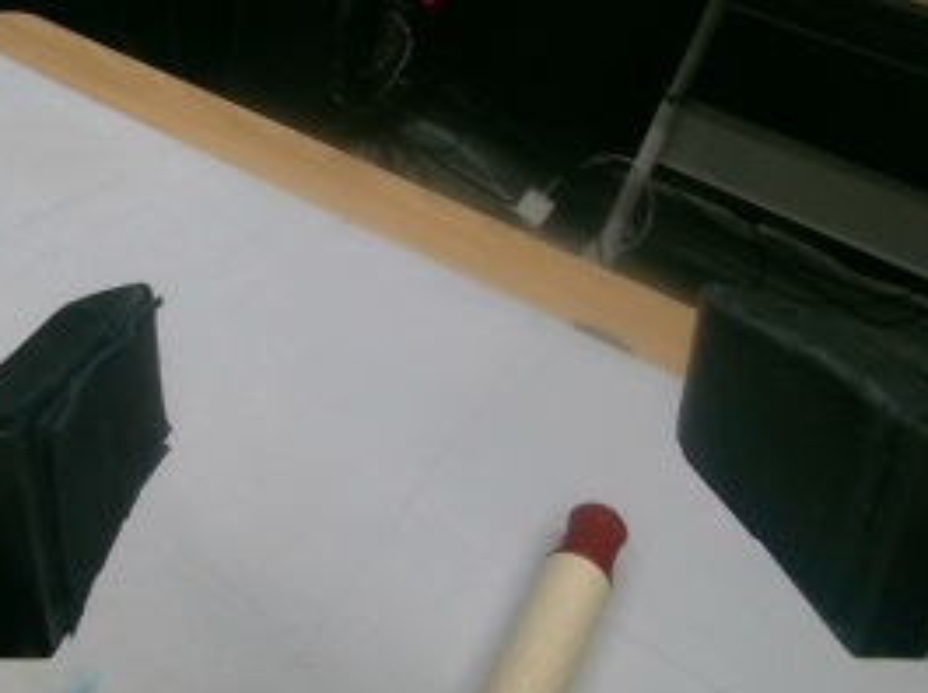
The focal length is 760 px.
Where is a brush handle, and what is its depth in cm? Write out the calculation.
Pixel: (537, 663)
Edges: (524, 610), (589, 638)
Span in pixels = √((589 - 524)² + (638 - 610)²) = 71 px
Physical span ≈ 2.1 cm
Depth = focal length × physical span / span in pixels = 760 × 2.1 / 71 = 22.5 cm
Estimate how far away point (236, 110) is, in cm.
56.0
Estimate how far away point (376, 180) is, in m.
0.513
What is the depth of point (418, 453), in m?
0.312
